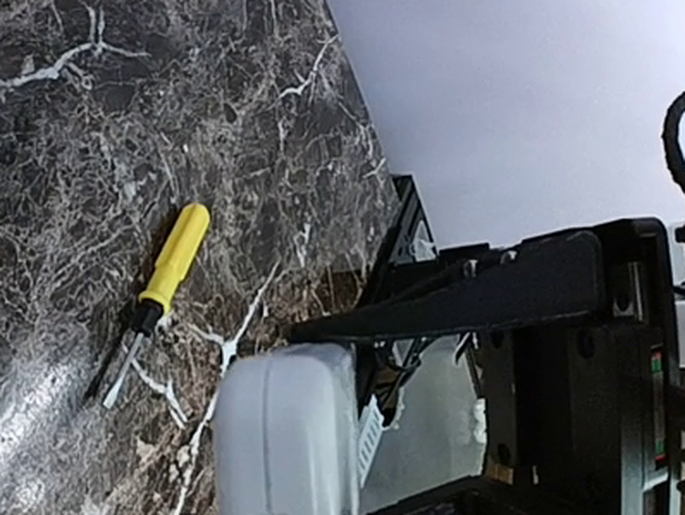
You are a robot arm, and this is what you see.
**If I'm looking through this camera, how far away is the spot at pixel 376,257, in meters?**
Roughly 0.669 m

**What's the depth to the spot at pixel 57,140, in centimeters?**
Roughly 28.3 cm

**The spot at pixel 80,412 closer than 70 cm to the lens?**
Yes

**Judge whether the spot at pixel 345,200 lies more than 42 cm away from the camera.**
Yes

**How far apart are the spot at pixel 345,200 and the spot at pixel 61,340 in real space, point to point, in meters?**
Roughly 0.384 m

